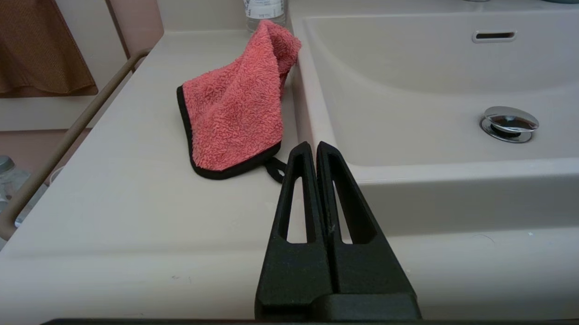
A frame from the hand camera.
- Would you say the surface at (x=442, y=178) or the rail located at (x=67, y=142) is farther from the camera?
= rail located at (x=67, y=142)
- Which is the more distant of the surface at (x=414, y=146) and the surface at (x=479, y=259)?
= surface at (x=414, y=146)
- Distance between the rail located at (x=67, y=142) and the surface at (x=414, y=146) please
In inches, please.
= 16.5
